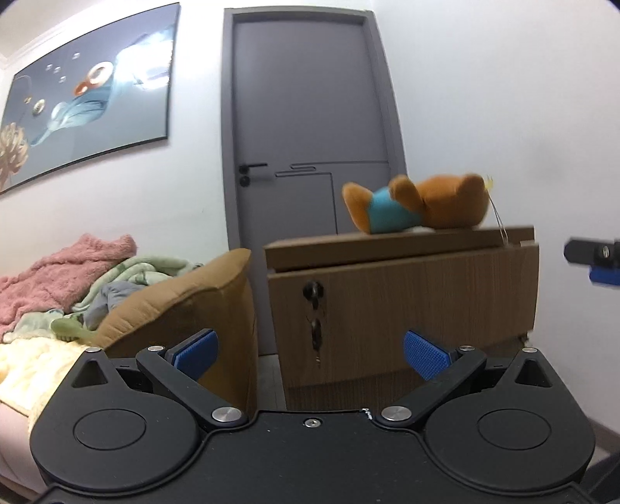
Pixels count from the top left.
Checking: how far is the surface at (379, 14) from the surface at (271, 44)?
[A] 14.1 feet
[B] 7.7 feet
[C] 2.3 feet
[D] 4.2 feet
C

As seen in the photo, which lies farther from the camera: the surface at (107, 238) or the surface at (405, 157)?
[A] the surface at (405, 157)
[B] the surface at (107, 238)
A

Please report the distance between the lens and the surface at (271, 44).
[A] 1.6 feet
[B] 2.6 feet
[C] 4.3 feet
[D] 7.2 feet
C

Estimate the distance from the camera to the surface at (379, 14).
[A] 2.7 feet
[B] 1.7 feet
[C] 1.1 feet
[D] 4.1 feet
D

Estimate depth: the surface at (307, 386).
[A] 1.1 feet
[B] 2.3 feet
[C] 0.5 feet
A

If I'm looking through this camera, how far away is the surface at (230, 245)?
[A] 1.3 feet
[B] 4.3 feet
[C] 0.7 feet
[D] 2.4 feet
B

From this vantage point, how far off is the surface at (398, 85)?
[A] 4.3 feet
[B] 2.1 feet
A

